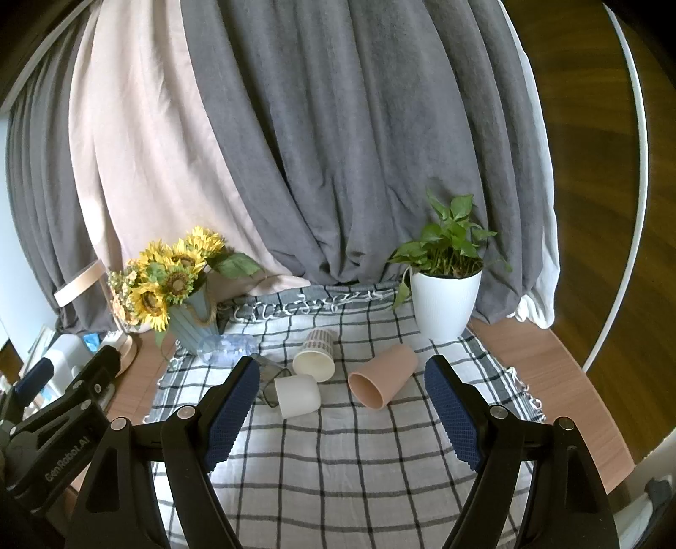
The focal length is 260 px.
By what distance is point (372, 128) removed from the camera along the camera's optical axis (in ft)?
1.37

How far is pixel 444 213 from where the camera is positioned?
426 mm

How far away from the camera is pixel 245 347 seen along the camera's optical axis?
489 mm

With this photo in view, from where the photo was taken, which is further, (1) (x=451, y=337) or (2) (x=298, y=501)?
(1) (x=451, y=337)

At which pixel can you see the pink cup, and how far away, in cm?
(382,376), 36.5 cm

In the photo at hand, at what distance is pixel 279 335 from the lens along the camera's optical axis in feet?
1.91

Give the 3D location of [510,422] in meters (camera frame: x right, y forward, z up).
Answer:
(0.055, 0.064, -0.043)

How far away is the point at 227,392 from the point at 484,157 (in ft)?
1.68

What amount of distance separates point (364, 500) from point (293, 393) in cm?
19.1

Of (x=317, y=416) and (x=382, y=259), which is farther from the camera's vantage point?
(x=382, y=259)

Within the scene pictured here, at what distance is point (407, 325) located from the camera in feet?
1.82

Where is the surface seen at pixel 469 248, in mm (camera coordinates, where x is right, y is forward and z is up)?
(206, 383, 67)

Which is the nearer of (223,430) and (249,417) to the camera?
(223,430)

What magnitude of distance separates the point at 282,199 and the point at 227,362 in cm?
36.7

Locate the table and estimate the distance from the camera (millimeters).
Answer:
(549, 359), 390 millimeters

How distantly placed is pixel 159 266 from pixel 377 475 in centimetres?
50.9

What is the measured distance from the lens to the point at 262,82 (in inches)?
14.51

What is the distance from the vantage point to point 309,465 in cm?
31.4

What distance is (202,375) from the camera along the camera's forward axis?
48.8cm
